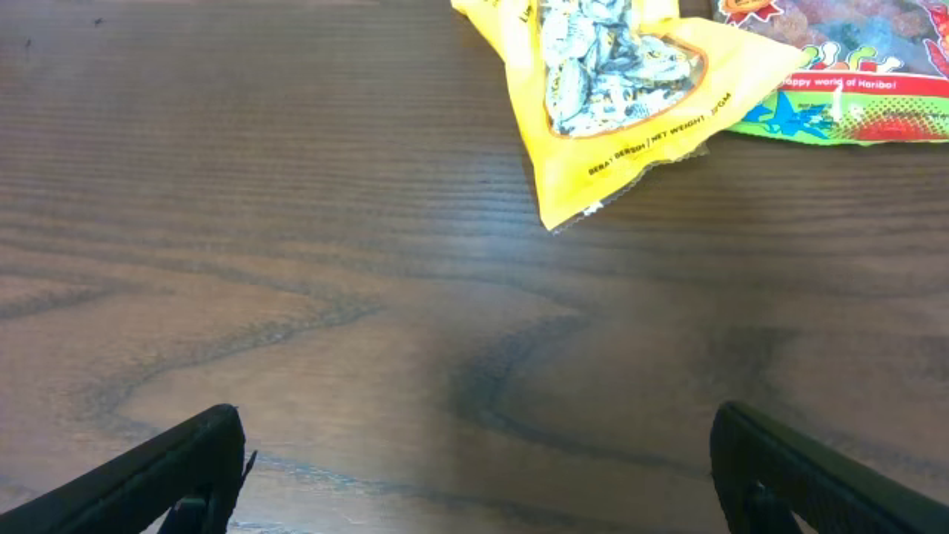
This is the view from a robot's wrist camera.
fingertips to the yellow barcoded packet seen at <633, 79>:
16 centimeters
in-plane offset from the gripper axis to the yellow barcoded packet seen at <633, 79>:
6 centimeters to the right; 6 centimeters up
